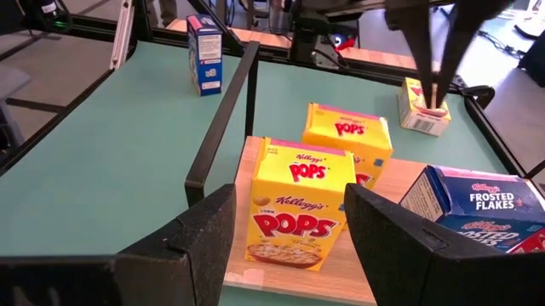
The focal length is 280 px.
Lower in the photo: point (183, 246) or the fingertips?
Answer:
point (183, 246)
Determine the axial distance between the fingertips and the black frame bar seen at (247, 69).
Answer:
167 mm
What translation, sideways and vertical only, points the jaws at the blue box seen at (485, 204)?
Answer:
right by 132 mm, then down by 42 mm
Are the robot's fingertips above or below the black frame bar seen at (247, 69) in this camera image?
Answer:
below
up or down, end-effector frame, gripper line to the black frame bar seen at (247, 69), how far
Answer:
up by 37 mm
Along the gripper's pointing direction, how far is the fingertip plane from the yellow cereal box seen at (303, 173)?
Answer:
72 mm
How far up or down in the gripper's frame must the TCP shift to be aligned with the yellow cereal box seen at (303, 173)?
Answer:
down by 23 mm
